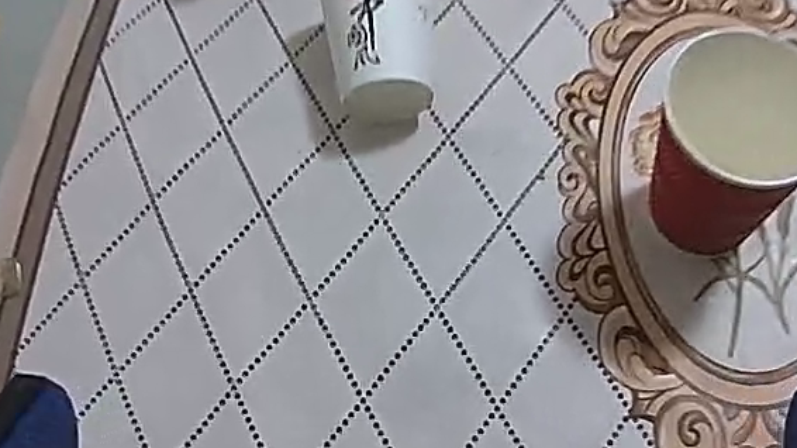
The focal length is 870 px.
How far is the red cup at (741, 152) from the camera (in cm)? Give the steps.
Real span: about 7.9 cm
Edge pixels: (664, 78), (788, 198)
Span in the image = sqrt((788 - 664)^2 + (198 - 78)^2) = 173 px
Distance from the camera = focal length * real span / span in the image = 870 * 7.9 / 173 = 39.7 cm
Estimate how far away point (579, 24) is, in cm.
54.7
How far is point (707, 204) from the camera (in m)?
0.395
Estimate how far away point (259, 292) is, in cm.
45.6
